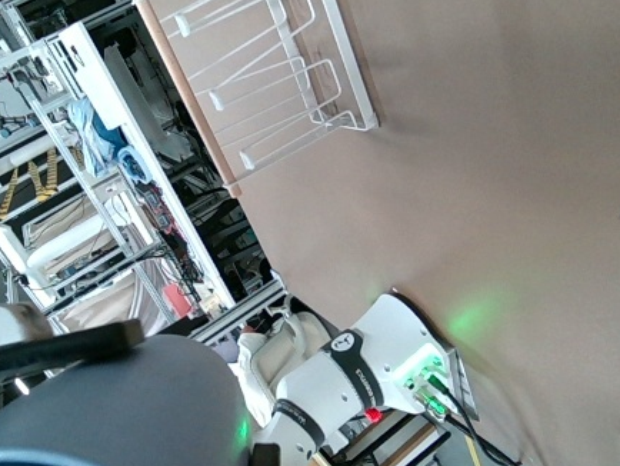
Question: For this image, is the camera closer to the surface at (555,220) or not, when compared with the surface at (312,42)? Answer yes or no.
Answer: Yes

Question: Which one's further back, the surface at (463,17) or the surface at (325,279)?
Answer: The surface at (325,279)

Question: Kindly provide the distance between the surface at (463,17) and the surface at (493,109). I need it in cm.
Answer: 8.2 cm

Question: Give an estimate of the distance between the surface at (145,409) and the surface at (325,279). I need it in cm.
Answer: 111.6 cm

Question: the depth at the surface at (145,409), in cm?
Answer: 12.4 cm

